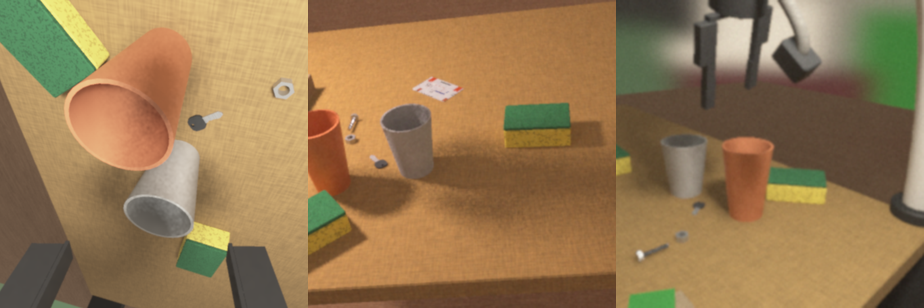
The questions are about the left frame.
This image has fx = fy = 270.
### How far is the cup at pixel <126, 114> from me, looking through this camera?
Approx. 24 centimetres

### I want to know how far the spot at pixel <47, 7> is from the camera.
Approx. 23 centimetres

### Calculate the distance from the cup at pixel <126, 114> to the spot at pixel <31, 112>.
Approx. 19 centimetres

